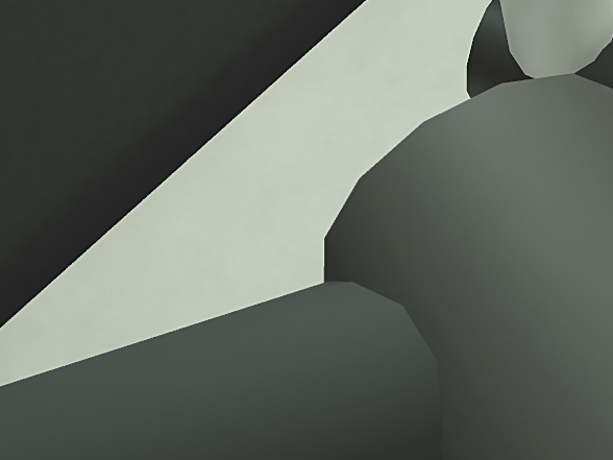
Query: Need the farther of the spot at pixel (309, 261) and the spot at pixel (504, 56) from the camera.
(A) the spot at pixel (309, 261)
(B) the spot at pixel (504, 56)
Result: A
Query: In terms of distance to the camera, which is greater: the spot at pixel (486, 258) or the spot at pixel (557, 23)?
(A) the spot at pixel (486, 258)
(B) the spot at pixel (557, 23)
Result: B
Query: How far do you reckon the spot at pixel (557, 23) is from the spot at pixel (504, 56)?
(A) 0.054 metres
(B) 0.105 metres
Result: A
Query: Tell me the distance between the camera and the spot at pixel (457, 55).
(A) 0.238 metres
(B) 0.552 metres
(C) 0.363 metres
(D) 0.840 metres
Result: D
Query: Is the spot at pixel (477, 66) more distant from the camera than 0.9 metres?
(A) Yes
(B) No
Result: B
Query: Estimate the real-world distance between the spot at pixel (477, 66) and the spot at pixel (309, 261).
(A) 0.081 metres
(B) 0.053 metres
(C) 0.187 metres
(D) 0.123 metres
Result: C
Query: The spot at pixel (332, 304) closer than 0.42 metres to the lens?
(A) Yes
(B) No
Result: A
